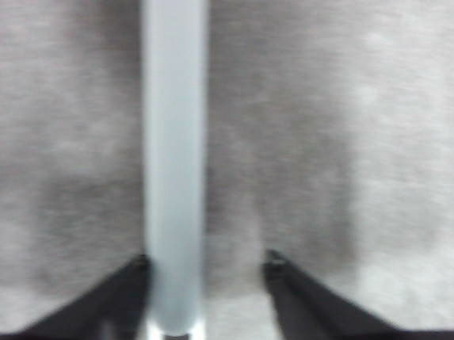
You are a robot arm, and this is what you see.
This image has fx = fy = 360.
Measure the sideways offset of the brush from the jaws. Round it. Tell me briefly.
Around 1cm to the left.
